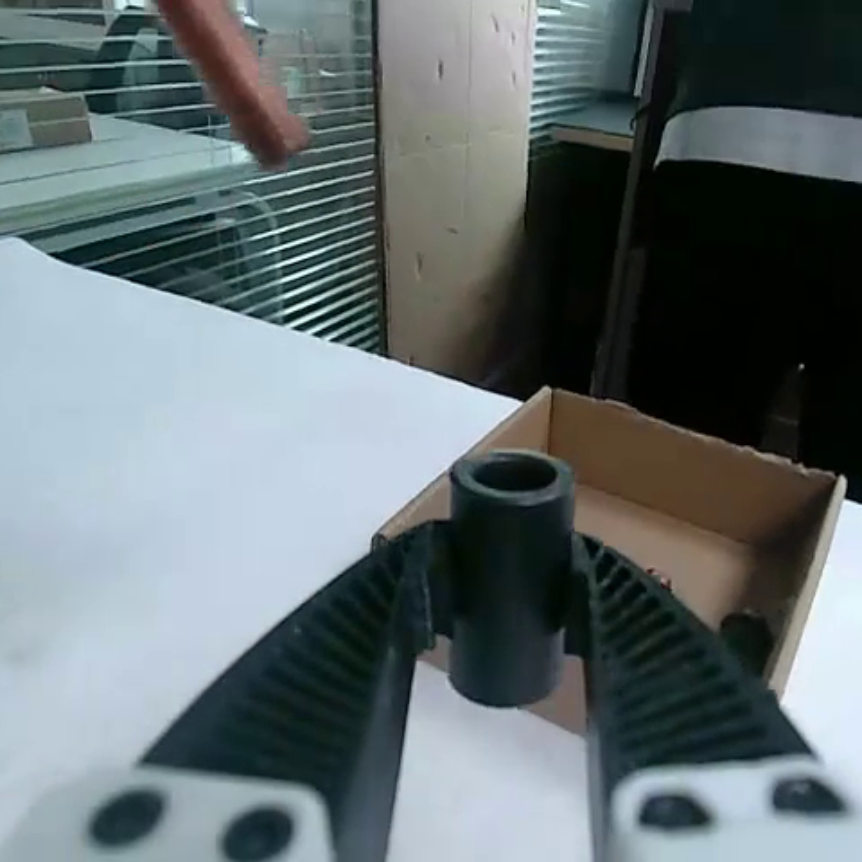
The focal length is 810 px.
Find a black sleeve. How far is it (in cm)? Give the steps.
Position in the image: (510, 575)
Endpoints: (512, 451), (512, 706)
Apparent size = 706 - 451 = 255 px
True size ~ 4.2 cm
Distance = focal length * true size / apparent size = 810 * 4.2 / 255 = 13.3 cm
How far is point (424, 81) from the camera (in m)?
1.13
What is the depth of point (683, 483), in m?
0.41
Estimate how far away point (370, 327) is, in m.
1.20
